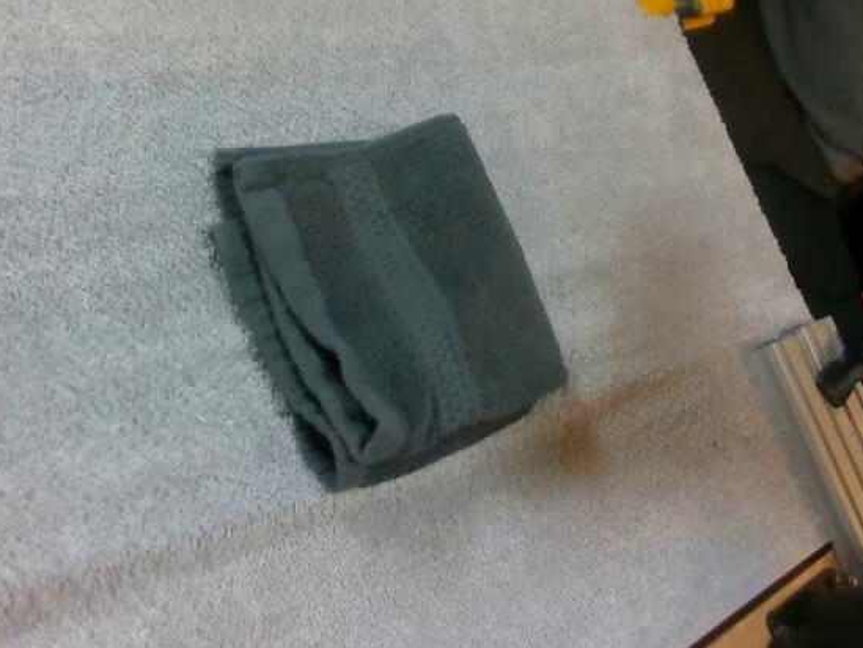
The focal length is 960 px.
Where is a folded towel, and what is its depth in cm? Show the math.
Position in the image: (390, 293)
Edges: (319, 143), (454, 451)
Size in pixels = √((454 − 319)² + (451 − 143)²) = 336 px
Actual size ≈ 12.9 cm
Distance = focal length × actual size / size in pixels = 960 × 12.9 / 336 = 36.9 cm
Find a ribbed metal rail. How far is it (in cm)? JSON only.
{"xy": [844, 434], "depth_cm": 51.2}
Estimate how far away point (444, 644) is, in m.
0.35
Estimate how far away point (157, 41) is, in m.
0.34
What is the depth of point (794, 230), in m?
0.89
